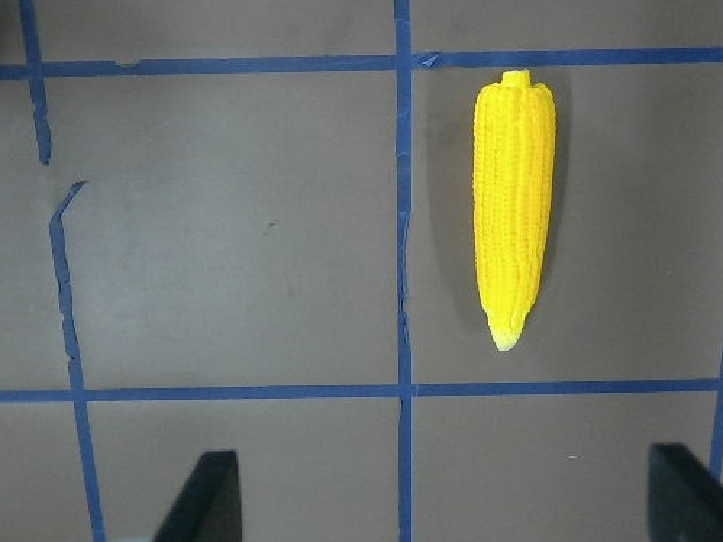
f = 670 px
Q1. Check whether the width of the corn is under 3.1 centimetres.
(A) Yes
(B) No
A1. B

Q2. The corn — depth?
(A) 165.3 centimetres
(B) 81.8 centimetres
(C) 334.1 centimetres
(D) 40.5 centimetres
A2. D

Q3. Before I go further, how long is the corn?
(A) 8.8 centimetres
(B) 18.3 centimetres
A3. B

